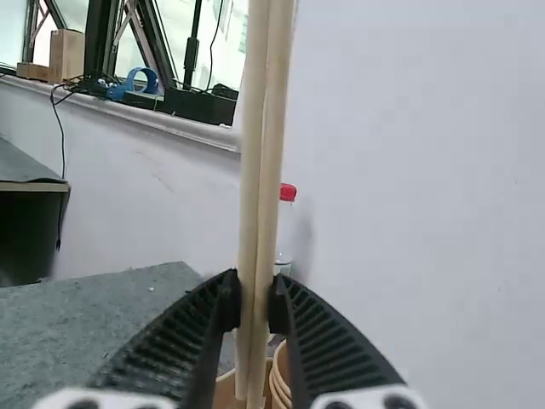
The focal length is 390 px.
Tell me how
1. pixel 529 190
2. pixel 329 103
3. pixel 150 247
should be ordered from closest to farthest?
1. pixel 529 190
2. pixel 329 103
3. pixel 150 247

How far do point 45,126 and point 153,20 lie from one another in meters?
0.446

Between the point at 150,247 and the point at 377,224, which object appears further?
the point at 150,247

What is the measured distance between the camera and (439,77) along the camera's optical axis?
40.3cm

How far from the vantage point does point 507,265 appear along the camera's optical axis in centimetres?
37.2

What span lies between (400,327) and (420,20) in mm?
336

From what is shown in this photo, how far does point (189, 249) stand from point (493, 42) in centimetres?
52.9

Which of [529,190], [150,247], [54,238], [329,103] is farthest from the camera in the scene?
[54,238]

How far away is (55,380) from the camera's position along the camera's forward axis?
38.8 centimetres

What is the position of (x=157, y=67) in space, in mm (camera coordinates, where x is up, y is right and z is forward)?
(354, -298, 1032)

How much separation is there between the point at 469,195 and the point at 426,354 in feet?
0.584

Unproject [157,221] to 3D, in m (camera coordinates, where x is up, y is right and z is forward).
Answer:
(-0.039, -0.217, 0.752)

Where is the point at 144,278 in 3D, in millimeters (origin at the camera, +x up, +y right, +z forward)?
(-122, -197, 613)

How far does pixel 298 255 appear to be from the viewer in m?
0.530

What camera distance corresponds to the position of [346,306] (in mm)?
486

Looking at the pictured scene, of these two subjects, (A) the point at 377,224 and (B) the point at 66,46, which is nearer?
(A) the point at 377,224

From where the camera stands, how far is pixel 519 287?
14.42 inches

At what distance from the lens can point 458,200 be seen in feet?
1.303

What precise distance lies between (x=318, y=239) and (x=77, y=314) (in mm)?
325

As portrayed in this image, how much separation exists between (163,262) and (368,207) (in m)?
0.432

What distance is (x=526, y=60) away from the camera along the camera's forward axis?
35.2 centimetres

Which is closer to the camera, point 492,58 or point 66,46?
point 492,58

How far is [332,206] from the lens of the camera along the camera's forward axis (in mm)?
494
